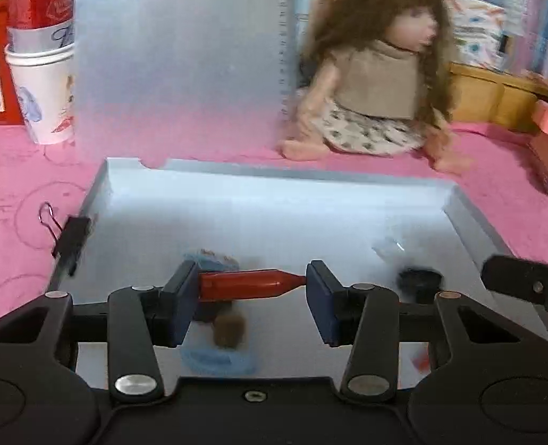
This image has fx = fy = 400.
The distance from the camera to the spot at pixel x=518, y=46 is 0.49 m.
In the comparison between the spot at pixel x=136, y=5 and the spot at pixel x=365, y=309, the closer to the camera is the spot at pixel x=365, y=309.
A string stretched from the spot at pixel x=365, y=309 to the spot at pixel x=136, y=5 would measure 0.35 m.
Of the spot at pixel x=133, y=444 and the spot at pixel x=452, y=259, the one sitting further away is the spot at pixel x=452, y=259.
